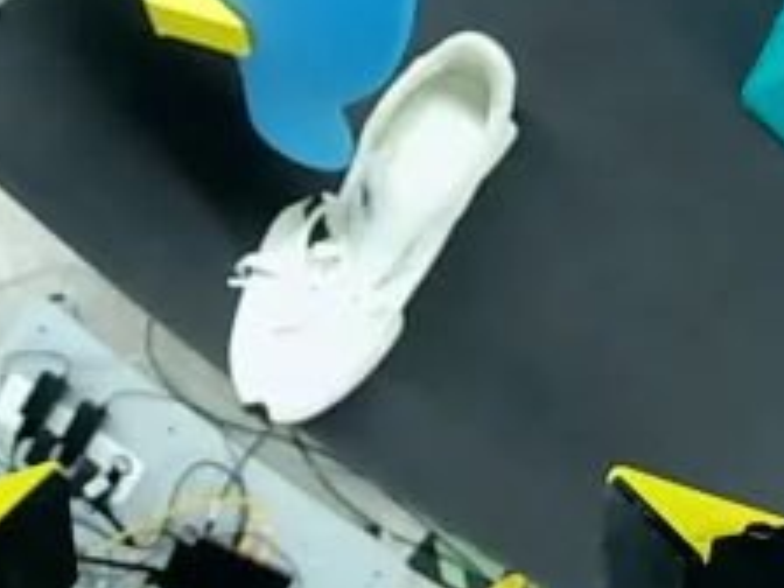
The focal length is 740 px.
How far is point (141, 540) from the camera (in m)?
1.115
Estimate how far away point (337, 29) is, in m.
0.215
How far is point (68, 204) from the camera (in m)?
0.542
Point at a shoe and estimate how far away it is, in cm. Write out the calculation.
Location: (330, 278)
Endpoints: (240, 398), (510, 68)
Size in the image = √((510 − 240)² + (398 − 68)²) = 426 px
Real size ≈ 27.4 cm
Distance = focal length × real size ÷ size in the image = 740 × 27.4 ÷ 426 = 47.6 cm
